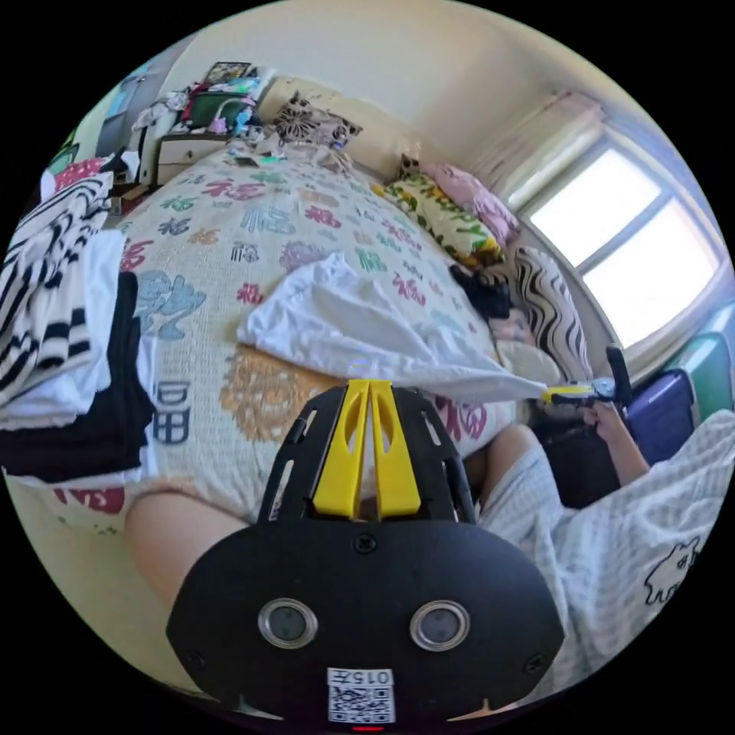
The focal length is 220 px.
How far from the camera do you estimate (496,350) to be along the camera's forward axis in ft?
2.793

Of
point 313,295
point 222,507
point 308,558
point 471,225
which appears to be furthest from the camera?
point 471,225

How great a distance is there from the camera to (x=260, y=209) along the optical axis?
47.0 cm

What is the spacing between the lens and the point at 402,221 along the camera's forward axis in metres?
1.083

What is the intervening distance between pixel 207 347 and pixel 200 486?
200mm

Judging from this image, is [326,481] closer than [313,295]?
Yes

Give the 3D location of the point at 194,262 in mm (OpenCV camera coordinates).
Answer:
(-354, -225, 304)

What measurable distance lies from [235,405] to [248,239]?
1.320 feet

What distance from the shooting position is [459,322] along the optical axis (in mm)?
747

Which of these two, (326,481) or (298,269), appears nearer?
(326,481)

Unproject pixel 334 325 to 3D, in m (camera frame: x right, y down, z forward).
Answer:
(-0.073, -0.096, 0.398)

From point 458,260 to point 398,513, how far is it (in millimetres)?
1575

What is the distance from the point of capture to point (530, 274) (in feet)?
3.201

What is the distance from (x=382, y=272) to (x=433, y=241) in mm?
909

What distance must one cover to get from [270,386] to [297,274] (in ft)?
0.842

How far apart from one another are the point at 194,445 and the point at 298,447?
0.231 m

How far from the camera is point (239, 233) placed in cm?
39.0

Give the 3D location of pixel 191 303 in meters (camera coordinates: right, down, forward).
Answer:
(-0.311, -0.123, 0.278)

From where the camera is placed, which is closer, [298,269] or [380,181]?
[298,269]

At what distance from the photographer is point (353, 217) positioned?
745 mm

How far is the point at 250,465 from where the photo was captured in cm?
23.3

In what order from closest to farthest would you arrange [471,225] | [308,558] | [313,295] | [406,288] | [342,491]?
[308,558] < [342,491] < [313,295] < [406,288] < [471,225]

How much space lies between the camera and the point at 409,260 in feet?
2.538
